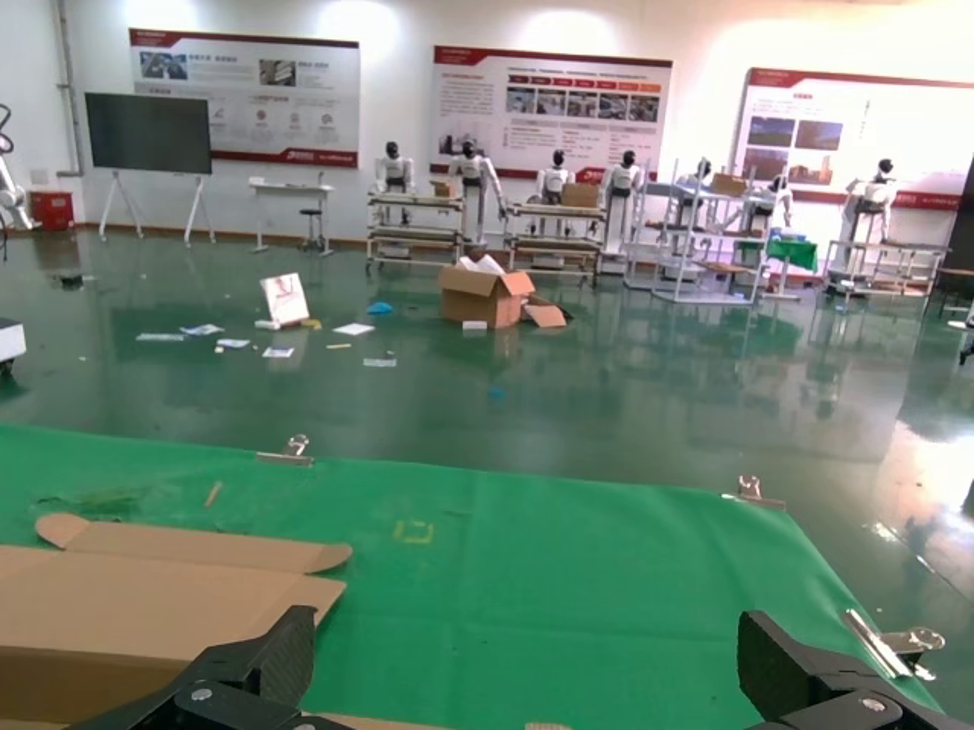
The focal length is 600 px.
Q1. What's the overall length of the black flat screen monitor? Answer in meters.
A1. 1.380

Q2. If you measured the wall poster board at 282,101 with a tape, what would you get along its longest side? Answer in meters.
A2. 2.577

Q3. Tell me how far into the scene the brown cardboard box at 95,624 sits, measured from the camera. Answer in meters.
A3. 0.418

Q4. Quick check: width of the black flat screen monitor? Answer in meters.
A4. 0.799

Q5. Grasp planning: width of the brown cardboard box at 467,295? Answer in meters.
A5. 0.366

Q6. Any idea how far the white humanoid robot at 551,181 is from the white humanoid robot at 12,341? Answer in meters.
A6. 5.422

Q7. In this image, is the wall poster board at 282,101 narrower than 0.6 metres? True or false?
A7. false

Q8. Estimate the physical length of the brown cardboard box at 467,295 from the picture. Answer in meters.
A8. 0.625

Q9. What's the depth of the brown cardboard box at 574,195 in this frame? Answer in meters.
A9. 6.825

